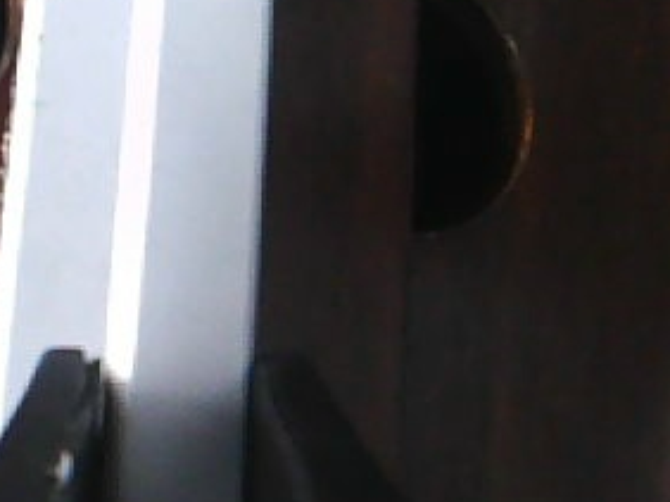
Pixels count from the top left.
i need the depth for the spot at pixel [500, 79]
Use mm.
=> Looks like 183 mm.
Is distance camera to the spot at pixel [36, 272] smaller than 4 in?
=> No.
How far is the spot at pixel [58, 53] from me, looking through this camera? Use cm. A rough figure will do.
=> Somewhere near 14 cm.
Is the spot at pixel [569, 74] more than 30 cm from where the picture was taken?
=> No.
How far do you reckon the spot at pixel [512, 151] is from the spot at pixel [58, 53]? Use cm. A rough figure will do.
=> Just about 7 cm.
